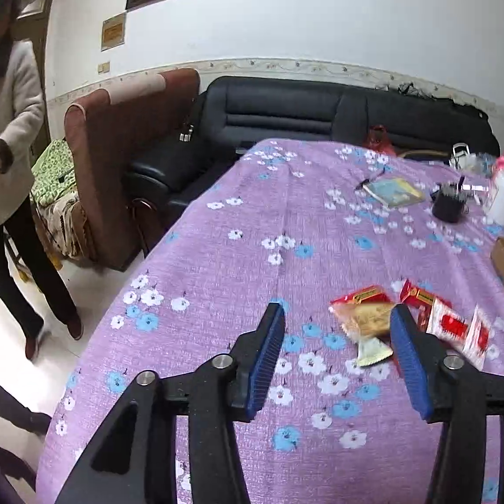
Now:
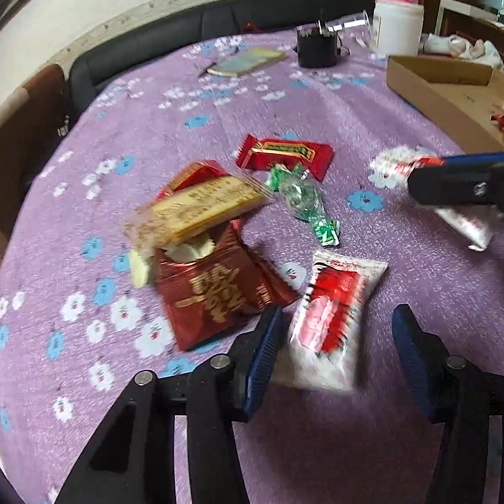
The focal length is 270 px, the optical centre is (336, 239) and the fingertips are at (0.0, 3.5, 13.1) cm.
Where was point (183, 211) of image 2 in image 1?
[376, 319]
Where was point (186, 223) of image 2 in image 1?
[378, 328]
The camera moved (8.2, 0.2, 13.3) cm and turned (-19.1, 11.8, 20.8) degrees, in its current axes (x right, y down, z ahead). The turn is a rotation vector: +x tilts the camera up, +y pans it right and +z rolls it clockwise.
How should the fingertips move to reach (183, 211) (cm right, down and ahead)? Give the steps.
In image 1: (376, 319)
Lens distortion: too large to triangulate
Depth by eye ~ 13.3 cm
Right of the camera ~ -8.6 cm
Down from the camera ~ -1.5 cm
Offset = (right, down, depth) - fingertips = (-8.6, -1.5, 13.3) - (0.0, 3.5, 13.1) = (-8.6, -5.0, 0.2) cm
If I closed now, would that point be between the fingertips? no
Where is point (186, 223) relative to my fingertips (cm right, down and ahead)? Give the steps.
In image 1: (378, 328)
Lens distortion: too large to triangulate
Depth by eye ~ 12.9 cm
Right of the camera ~ -8.1 cm
Down from the camera ~ -0.8 cm
Offset = (right, down, depth) - fingertips = (-8.1, -0.8, 12.9) - (0.0, 3.5, 13.1) = (-8.1, -4.3, -0.2) cm
If I closed now, would that point be between the fingertips? no
